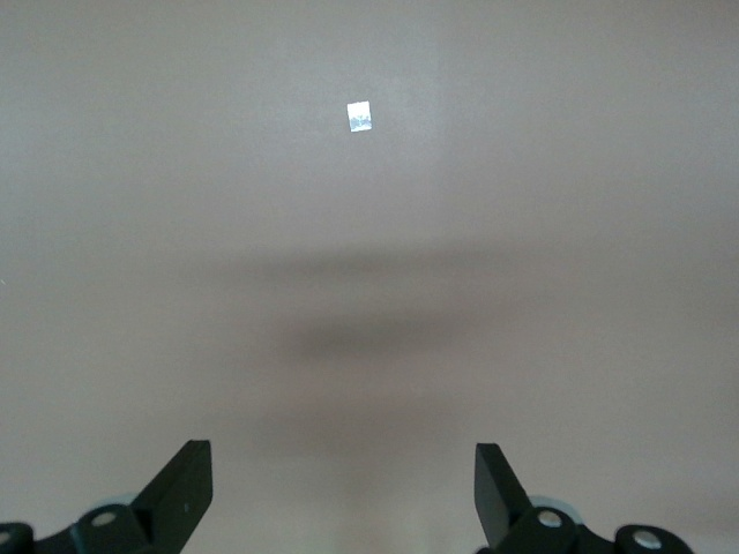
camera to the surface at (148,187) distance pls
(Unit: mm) From where the picture was taken, the surface at (148,187) is about 513 mm away.
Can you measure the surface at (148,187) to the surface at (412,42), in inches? The straight-line distance between the surface at (148,187) and the surface at (412,42) is 13.3 in.
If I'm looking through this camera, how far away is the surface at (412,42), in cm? From where the picture was taken, the surface at (412,42) is about 47.5 cm away.
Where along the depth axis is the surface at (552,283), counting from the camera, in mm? Looking through the camera, the surface at (552,283) is about 547 mm away.
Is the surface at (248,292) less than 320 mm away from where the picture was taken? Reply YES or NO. NO.
